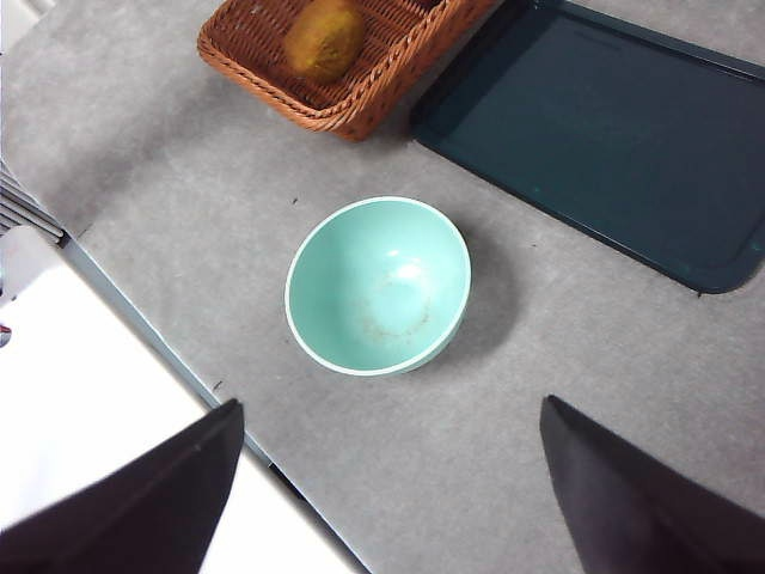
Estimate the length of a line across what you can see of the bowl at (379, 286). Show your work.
Real size: about 11.5 cm
Opposite edges: (377, 197), (377, 374)
Apparent size = 374 - 197 = 177 px
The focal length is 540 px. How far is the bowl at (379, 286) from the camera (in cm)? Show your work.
Distance = focal length * real size / apparent size = 540 * 11.5 / 177 = 35.1 cm
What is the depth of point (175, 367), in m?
0.422
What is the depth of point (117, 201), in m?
0.503
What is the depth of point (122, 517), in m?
0.077
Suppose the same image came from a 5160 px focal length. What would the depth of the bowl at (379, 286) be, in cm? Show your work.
Distance = focal length * real size / apparent size = 5160 * 11.5 / 177 = 335.3 cm
